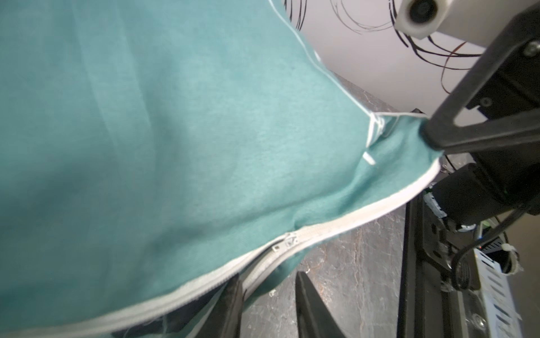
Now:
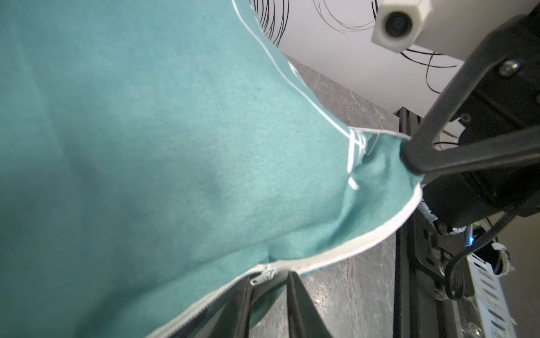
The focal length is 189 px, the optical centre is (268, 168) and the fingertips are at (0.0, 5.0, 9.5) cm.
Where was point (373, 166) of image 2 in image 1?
[389, 143]
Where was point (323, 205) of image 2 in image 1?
[344, 174]
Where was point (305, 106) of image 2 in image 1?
[331, 85]
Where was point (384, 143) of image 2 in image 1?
[403, 124]
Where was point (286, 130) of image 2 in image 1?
[315, 104]
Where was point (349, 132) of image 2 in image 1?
[370, 112]
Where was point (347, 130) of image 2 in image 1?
[368, 111]
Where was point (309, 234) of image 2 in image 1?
[331, 199]
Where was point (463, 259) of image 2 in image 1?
[469, 253]
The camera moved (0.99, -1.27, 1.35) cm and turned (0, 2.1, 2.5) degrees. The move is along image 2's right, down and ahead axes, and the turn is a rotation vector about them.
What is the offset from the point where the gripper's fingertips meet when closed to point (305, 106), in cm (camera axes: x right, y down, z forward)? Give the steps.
Same point in image 1: (331, 85)
Lens distortion: small, but non-square pixels can throw off triangulation
Depth by eye ≈ 8.5 cm
Right of the camera ≈ 1.6 cm
Down from the camera ≈ -2.6 cm
Offset = (right, down, depth) - fingertips = (1.6, -2.6, 8.5) - (0.0, 5.0, 9.5) = (1.6, -7.6, -1.0) cm
Between the fingers? no
